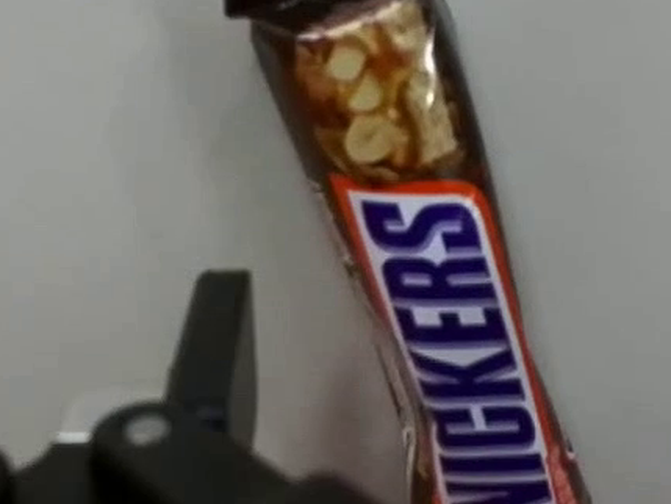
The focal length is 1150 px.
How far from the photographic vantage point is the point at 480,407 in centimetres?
19.4

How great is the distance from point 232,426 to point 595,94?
10.7 centimetres

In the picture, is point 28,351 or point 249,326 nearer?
point 249,326

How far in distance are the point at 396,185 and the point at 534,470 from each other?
57mm

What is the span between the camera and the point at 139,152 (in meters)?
0.202

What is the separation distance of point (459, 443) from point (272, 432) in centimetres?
4.2

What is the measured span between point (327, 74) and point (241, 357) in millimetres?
57

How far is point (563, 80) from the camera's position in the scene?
205mm

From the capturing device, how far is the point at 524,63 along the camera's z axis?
203mm

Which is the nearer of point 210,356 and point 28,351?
point 210,356

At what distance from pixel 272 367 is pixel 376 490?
3.4 centimetres

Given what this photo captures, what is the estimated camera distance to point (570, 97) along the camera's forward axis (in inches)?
8.10

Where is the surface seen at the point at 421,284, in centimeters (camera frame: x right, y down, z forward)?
(1.4, 0.5, 18.7)

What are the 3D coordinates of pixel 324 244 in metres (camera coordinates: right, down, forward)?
(-0.002, -0.001, 0.211)

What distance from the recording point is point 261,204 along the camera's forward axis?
0.680ft

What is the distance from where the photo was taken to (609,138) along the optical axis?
0.209 metres

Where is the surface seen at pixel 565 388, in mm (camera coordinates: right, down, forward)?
(45, 27, 225)

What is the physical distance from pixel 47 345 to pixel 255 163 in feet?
0.169

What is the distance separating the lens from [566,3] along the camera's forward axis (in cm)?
20.0

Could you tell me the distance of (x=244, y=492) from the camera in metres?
0.103
